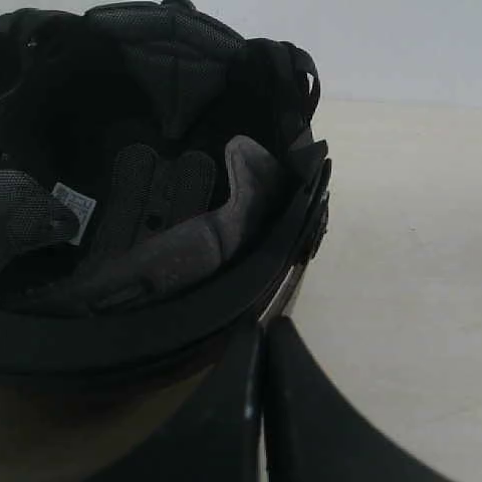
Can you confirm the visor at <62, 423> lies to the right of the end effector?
no
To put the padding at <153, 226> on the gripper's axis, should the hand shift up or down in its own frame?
down
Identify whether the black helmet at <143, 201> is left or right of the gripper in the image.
left
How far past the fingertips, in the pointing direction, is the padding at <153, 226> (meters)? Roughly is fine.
~0.23 meters
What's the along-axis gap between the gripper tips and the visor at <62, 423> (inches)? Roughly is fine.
~4 inches
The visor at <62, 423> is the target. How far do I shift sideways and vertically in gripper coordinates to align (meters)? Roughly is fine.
left 0.11 meters and down 0.12 meters
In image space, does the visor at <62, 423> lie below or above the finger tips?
below
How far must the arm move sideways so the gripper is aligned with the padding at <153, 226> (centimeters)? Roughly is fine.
left 8 centimeters
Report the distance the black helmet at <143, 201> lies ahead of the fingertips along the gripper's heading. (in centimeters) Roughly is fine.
~25 centimeters
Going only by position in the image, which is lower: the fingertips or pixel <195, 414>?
pixel <195, 414>
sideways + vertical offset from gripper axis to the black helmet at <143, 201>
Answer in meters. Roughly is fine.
left 0.09 meters and down 0.04 meters
